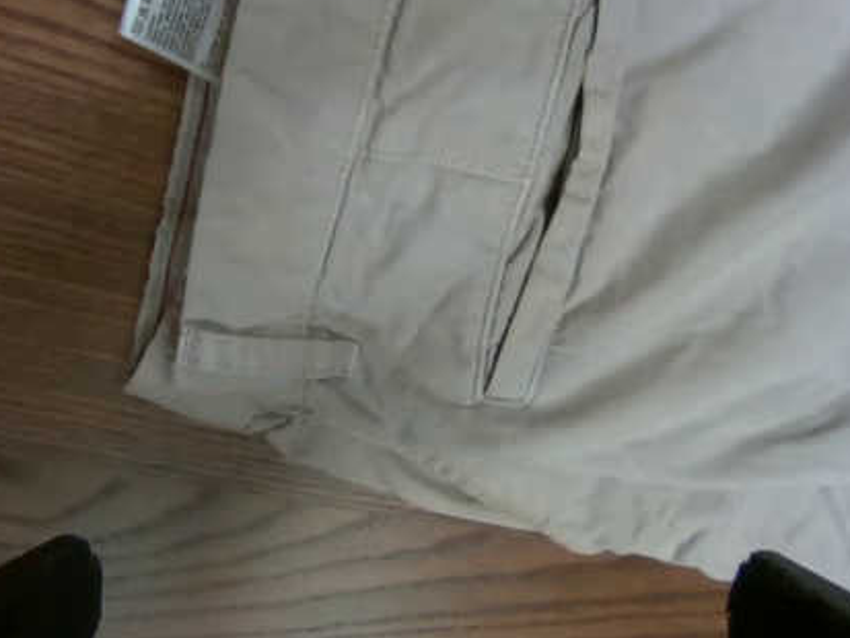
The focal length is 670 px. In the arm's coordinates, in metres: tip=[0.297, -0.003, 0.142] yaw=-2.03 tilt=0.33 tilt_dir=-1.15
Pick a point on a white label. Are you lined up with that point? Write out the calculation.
White label: pixel (178, 19)
Spot straight below the gripper: (338, 373)
Gap right in the image: about -0.042 m
Gap up in the image: about 0.102 m
Image right, in the arm's axes = (cos(yaw), sin(yaw)) = (cos(-2.03), sin(-2.03)) = (-0.443, -0.896)
Image up, in the arm's axes = (-sin(yaw), cos(yaw)) = (0.896, -0.443)
Move = gap right * image right + gap up * image up = -0.042 * (-0.443, -0.896) + 0.102 * (0.896, -0.443) = (0.110, -0.008) m
Target = tip + move = (0.297, -0.003) + (0.110, -0.008) = (0.407, -0.011) m
Length of the move = sqrt(0.110^2 + (-0.008)^2) = 0.110 m
Lined up (within 0.02 m)? 0.110 >= 0.02, so no
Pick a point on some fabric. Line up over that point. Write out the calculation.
Fabric: pixel (653, 204)
Spot straight below the gripper: (338, 373)
Gap right in the image: about 0.100 m
Gap up in the image: about 0.052 m
Image right, in the arm's axes = (cos(yaw), sin(yaw)) = (cos(-2.03), sin(-2.03)) = (-0.443, -0.896)
Image up, in the arm's axes = (-sin(yaw), cos(yaw)) = (0.896, -0.443)
Move = gap right * image right + gap up * image up = 0.100 * (-0.443, -0.896) + 0.052 * (0.896, -0.443) = (0.002, -0.113) m
Target = tip + move = (0.297, -0.003) + (0.002, -0.113) = (0.299, -0.116) m
Length of the move = sqrt(0.002^2 + (-0.113)^2) = 0.113 m
Already lined up (within 0.02 m)? 0.113 >= 0.02, so no
